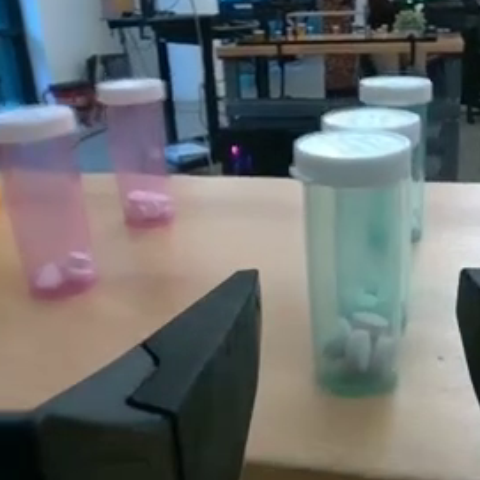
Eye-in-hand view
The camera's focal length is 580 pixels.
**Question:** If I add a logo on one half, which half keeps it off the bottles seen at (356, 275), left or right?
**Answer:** Left

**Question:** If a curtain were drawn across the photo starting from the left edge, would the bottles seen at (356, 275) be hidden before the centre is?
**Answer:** No

